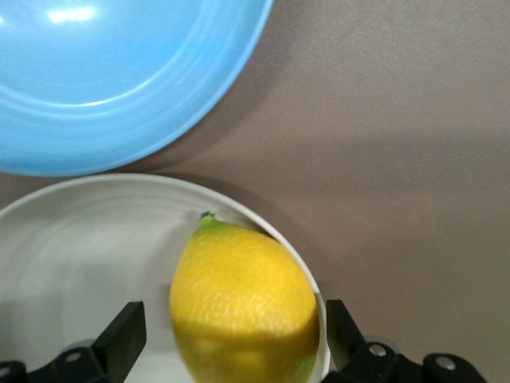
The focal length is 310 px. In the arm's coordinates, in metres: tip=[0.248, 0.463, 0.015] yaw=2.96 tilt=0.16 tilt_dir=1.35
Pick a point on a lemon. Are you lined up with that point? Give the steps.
Lemon: pixel (243, 307)
Spot straight below the gripper: (236, 305)
Gap right in the picture ≈ 0.006 m
Gap up in the picture ≈ 0.024 m
Picture right, in the arm's axes = (cos(yaw), sin(yaw)) = (cos(2.96), sin(2.96)) = (-0.984, 0.181)
Picture up, in the arm's axes = (-sin(yaw), cos(yaw)) = (-0.181, -0.984)
Move = gap right * picture right + gap up * picture up = 0.006 * (-0.984, 0.181) + 0.024 * (-0.181, -0.984) = (-0.010, -0.023) m
Target = tip + move = (0.248, 0.463) + (-0.010, -0.023) = (0.238, 0.440) m
Distance to move = sqrt((-0.010)^2 + (-0.023)^2) = 0.025 m
Lined up (within 0.02 m)? 0.025 >= 0.02, so no
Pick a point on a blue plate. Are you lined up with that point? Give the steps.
Blue plate: pixel (119, 79)
Spot straight below the gripper: (236, 305)
Gap right in the picture ≈ -0.055 m
Gap up in the picture ≈ 0.115 m
Picture right, in the arm's axes = (cos(yaw), sin(yaw)) = (cos(2.96), sin(2.96)) = (-0.984, 0.181)
Picture up, in the arm's axes = (-sin(yaw), cos(yaw)) = (-0.181, -0.984)
Move = gap right * picture right + gap up * picture up = -0.055 * (-0.984, 0.181) + 0.115 * (-0.181, -0.984) = (0.033, -0.123) m
Target = tip + move = (0.248, 0.463) + (0.033, -0.123) = (0.281, 0.340) m
Distance to move = sqrt(0.033^2 + (-0.123)^2) = 0.127 m
Lined up (within 0.02 m)? 0.127 >= 0.02, so no
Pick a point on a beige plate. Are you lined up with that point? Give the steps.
Beige plate: pixel (88, 247)
Spot straight below the gripper: (236, 305)
Gap right in the picture ≈ -0.083 m
Gap up in the picture ≈ 0.026 m
Picture right, in the arm's axes = (cos(yaw), sin(yaw)) = (cos(2.96), sin(2.96)) = (-0.984, 0.181)
Picture up, in the arm's axes = (-sin(yaw), cos(yaw)) = (-0.181, -0.984)
Move = gap right * picture right + gap up * picture up = -0.083 * (-0.984, 0.181) + 0.026 * (-0.181, -0.984) = (0.077, -0.041) m
Target = tip + move = (0.248, 0.463) + (0.077, -0.041) = (0.325, 0.422) m
Distance to move = sqrt(0.077^2 + (-0.041)^2) = 0.087 m
Lined up (within 0.02 m)? 0.087 >= 0.02, so no
